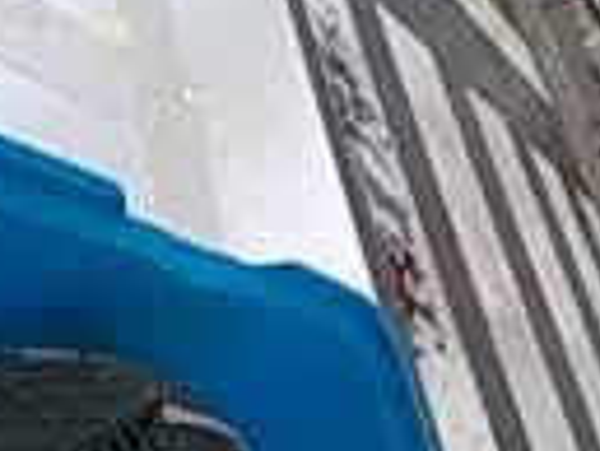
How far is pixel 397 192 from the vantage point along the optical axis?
3.186 metres

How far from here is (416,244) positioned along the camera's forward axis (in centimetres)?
315.0

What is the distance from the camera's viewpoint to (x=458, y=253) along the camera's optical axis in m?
3.460

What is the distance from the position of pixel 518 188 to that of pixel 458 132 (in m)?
0.643

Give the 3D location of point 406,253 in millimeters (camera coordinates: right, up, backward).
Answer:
(323, -83, -3029)

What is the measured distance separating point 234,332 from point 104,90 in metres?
0.153

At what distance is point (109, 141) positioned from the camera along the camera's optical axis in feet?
1.525

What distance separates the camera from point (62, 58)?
46.2 cm

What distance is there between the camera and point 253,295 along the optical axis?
1.200 ft

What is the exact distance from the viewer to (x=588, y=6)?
7.399 m

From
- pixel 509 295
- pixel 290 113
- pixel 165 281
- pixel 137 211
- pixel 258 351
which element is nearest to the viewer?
pixel 165 281

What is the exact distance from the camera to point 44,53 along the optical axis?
451 mm

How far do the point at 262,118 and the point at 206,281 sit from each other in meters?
0.284

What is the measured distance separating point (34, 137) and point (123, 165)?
5.3cm

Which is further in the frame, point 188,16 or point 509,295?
point 509,295

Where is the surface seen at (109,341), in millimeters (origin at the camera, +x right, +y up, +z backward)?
(-60, -37, -359)

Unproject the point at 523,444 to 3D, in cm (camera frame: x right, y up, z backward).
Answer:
(70.5, -69.1, -319.4)

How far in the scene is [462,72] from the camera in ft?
16.060

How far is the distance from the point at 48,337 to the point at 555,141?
6.341 meters

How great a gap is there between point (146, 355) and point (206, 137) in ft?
0.625

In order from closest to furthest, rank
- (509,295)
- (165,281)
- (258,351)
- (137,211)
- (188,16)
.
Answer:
(165,281) < (258,351) < (137,211) < (188,16) < (509,295)
